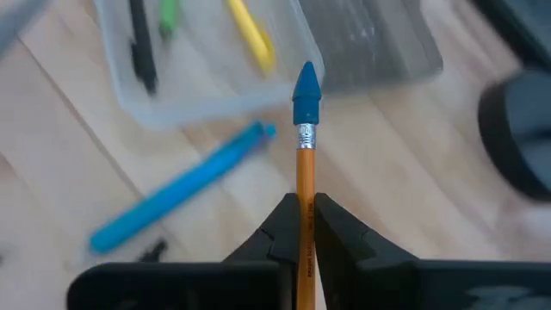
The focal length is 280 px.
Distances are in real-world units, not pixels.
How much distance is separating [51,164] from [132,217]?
5.8 centimetres

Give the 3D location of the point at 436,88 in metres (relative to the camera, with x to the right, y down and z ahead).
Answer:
(0.170, -0.073, 0.294)

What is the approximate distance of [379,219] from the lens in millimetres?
224

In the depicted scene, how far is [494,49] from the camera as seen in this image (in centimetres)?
35.4

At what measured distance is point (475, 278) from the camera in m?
0.035

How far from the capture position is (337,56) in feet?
0.831

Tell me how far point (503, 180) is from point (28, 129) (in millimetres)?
403

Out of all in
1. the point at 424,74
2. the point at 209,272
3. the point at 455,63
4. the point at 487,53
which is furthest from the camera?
the point at 487,53

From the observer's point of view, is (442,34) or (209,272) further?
(442,34)

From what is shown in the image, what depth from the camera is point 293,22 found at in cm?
21.2

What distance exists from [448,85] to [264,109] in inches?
8.60

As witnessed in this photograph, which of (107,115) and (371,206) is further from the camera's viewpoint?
(371,206)

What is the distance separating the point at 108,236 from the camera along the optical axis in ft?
0.500

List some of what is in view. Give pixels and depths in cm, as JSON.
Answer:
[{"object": "orange pencil", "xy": [303, 168], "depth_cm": 10.3}]

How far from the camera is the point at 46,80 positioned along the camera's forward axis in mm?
175

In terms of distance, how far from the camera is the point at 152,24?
204mm

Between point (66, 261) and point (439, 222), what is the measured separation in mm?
274

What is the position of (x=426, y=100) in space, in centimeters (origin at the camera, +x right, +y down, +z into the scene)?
(15.4, -5.8, 28.4)
